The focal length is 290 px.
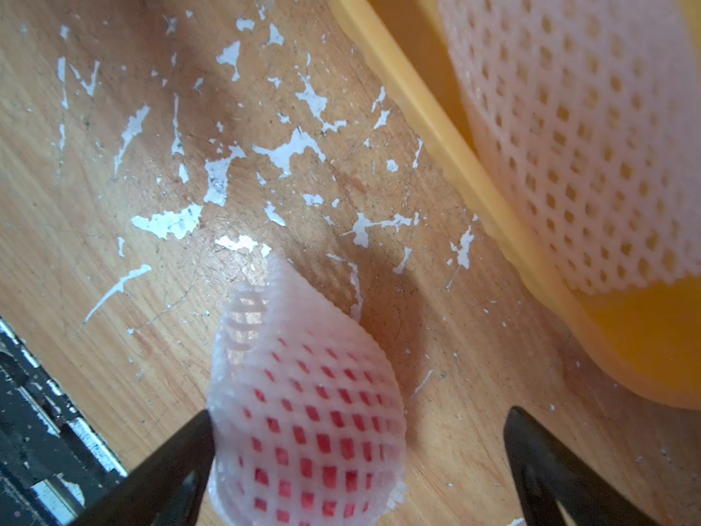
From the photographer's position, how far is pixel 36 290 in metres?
0.172

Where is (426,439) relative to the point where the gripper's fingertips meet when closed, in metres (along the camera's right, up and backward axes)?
(0.041, -0.048, -0.078)

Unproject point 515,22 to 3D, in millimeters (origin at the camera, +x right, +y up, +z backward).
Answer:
(58, 79, -99)

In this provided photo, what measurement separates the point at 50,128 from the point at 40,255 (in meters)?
0.064

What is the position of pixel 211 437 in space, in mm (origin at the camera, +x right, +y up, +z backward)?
(-43, -51, -95)

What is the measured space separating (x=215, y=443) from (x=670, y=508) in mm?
263

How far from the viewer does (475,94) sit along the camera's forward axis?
118 mm

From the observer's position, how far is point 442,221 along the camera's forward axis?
0.153m

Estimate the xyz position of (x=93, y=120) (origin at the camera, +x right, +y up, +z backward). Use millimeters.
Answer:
(-131, 68, -155)

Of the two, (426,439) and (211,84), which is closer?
(211,84)

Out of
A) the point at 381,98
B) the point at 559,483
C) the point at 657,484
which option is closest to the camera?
the point at 559,483

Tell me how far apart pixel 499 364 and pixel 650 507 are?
12.9cm

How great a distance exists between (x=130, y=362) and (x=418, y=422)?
6.67 inches

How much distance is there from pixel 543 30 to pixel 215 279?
177 mm

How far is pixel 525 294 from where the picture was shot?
15.7cm

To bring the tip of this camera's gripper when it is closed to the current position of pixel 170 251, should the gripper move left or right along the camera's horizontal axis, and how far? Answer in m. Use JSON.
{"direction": "left", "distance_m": 0.102}

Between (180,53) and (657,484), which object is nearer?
(180,53)

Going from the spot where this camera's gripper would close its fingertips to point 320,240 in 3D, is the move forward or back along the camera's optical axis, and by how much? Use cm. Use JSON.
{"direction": "forward", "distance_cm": 6.2}

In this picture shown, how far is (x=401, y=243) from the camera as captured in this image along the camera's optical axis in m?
0.156

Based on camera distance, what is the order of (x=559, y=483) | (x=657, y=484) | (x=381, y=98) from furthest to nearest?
(x=657, y=484) > (x=381, y=98) > (x=559, y=483)

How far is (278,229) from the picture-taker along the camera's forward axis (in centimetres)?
15.8

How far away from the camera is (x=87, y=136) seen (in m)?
0.156

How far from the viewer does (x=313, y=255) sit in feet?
0.524

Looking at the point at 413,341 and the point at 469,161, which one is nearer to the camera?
the point at 469,161

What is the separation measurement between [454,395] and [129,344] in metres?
0.188

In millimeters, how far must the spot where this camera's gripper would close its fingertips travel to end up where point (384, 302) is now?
73

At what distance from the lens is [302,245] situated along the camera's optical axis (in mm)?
159
